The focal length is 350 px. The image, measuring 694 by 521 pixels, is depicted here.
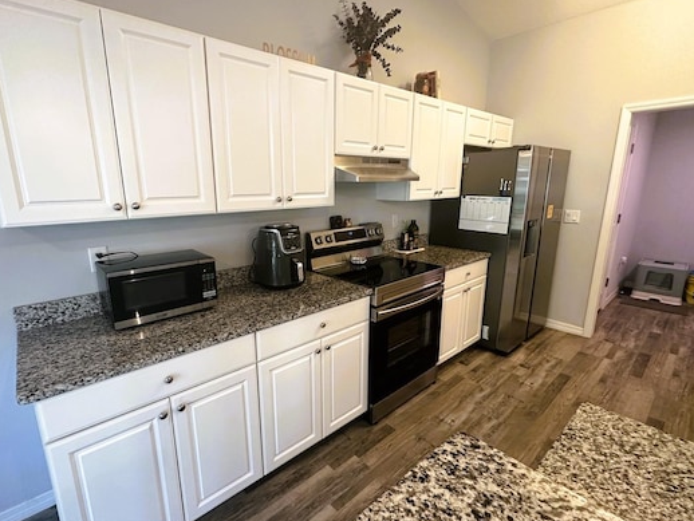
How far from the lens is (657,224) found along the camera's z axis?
524 cm

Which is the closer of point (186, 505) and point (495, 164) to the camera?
point (186, 505)

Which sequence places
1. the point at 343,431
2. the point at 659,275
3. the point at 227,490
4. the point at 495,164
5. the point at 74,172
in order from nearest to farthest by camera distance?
1. the point at 74,172
2. the point at 227,490
3. the point at 343,431
4. the point at 495,164
5. the point at 659,275

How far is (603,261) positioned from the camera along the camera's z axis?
3581 mm

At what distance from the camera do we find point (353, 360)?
214 cm

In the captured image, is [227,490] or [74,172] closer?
[74,172]

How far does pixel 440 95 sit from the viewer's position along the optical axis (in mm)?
3048

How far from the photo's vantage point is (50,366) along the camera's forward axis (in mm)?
1183

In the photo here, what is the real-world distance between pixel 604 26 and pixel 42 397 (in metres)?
4.65

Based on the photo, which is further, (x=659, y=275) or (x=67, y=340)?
(x=659, y=275)

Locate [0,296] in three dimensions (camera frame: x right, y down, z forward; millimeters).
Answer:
(-1518, 158, 1411)

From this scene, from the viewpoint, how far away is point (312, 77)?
1979 mm

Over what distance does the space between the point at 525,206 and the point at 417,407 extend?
1.83 metres

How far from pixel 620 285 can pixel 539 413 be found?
374 centimetres

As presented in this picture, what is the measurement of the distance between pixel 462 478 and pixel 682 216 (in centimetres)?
608

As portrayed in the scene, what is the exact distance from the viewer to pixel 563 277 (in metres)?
3.82

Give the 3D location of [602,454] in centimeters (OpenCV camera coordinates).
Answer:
(151, 116, 222)

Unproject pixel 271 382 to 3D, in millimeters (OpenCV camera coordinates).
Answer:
(-388, 612, 1727)

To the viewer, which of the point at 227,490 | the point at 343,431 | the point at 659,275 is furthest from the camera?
the point at 659,275

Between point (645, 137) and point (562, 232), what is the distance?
7.09 feet

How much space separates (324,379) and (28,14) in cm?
202

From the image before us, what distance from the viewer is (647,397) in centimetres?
281

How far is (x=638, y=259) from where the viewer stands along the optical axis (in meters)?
5.46
